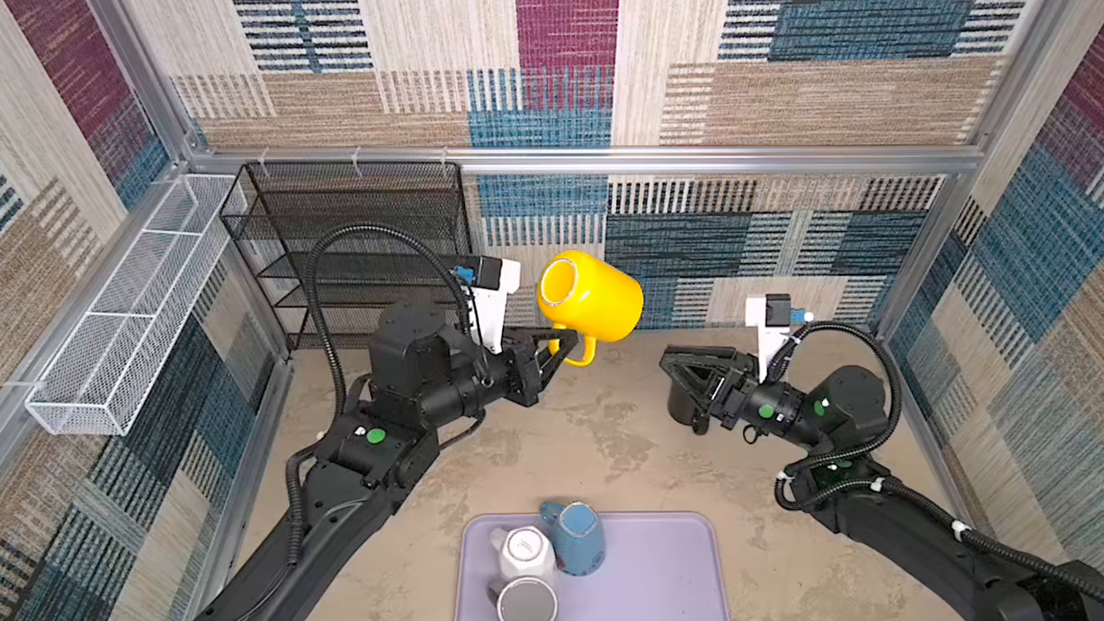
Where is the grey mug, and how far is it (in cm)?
(526, 607), 78.0 cm
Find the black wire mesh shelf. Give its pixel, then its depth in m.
(324, 245), 0.539 m
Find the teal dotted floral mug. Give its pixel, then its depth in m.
(576, 530), 0.853 m
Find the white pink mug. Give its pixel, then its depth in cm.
(526, 550), 83.2 cm
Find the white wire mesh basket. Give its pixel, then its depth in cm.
(98, 381), 71.6 cm
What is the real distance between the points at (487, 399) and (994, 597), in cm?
44.0
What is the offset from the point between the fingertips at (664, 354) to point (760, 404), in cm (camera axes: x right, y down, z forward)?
9.7, 5.6, -3.9
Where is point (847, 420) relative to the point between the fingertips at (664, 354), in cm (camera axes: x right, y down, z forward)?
15.7, 7.0, -11.3
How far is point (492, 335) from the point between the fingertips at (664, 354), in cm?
21.7
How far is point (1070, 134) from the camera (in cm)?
80.6
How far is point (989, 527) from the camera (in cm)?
98.6
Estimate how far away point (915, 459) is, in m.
1.059
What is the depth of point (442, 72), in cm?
87.2
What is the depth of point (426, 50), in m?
0.847
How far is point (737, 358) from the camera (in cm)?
69.0
